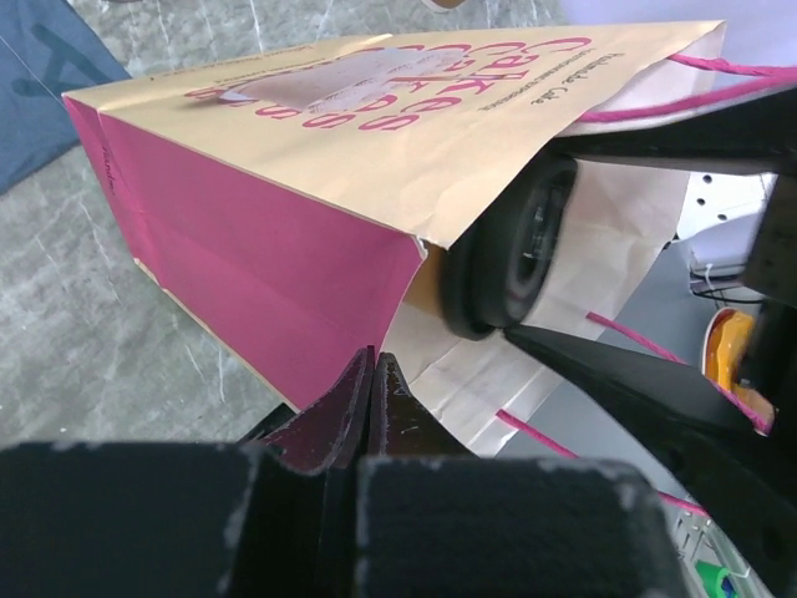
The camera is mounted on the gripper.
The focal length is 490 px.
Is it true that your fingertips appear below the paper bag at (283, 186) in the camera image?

yes

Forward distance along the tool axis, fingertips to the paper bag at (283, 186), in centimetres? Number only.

3.5

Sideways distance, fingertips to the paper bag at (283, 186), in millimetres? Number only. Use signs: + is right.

-28

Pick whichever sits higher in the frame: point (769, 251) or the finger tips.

point (769, 251)

